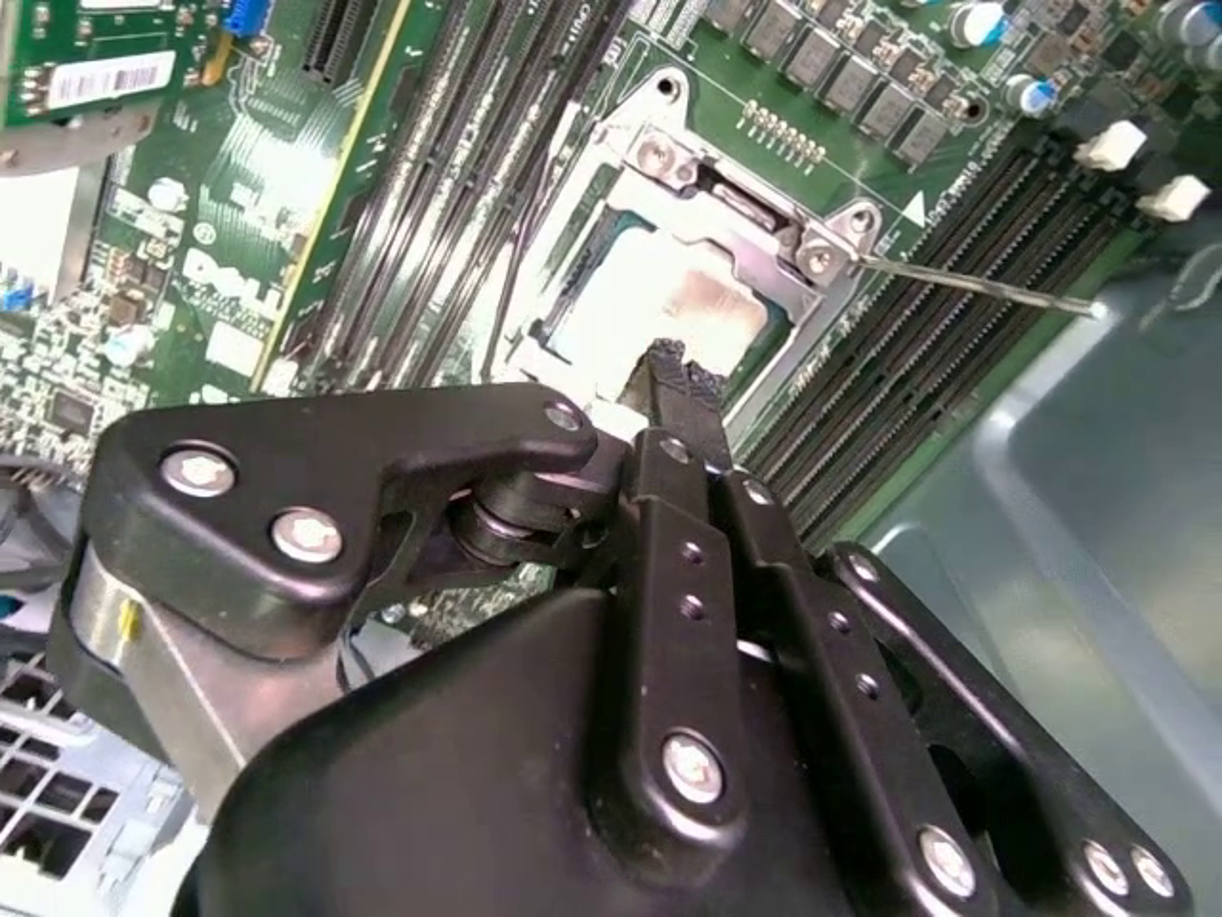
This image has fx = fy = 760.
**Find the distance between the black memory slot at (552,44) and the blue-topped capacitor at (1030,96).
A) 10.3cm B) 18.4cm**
A

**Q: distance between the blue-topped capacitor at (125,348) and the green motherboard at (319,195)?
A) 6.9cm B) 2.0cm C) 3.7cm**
A

